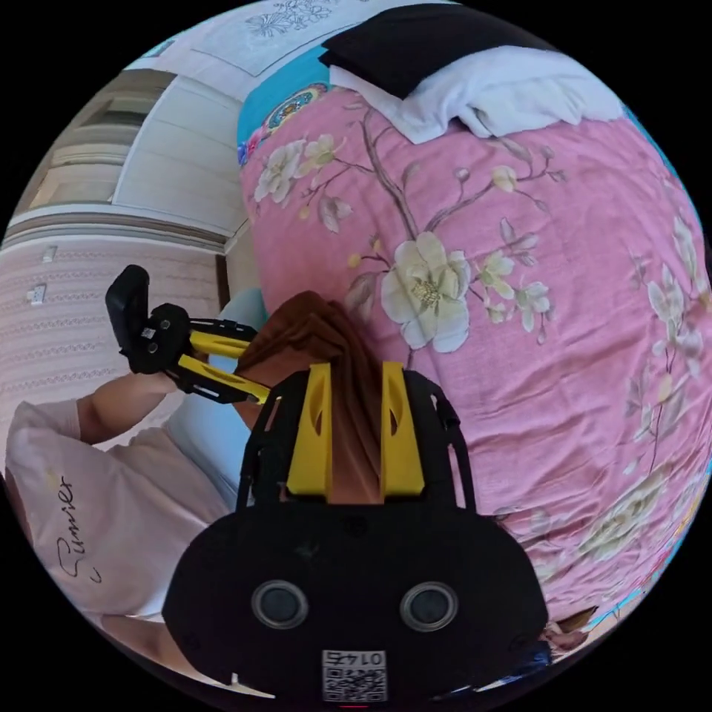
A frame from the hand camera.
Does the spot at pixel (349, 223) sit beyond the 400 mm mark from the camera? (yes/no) no
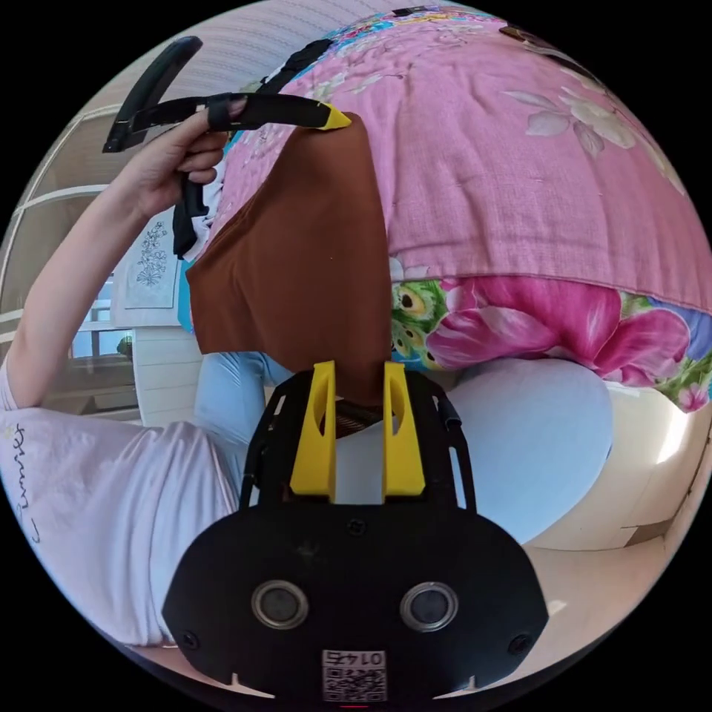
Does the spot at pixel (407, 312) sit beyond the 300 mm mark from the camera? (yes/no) no
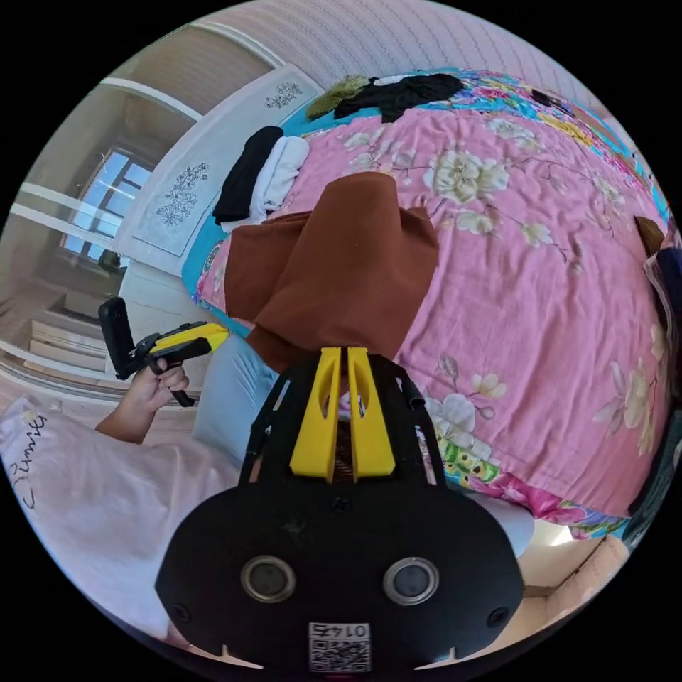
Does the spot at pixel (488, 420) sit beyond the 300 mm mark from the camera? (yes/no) no
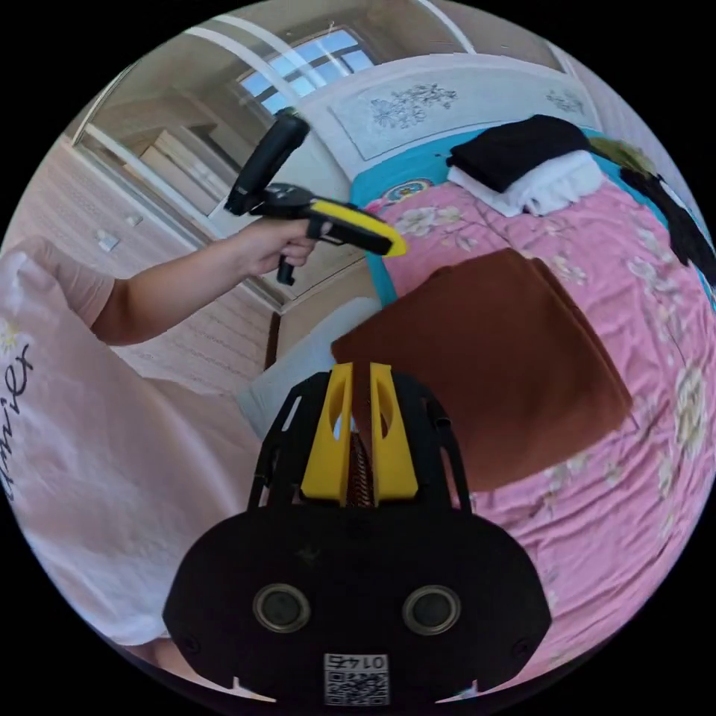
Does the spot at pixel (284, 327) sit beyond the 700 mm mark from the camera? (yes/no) yes
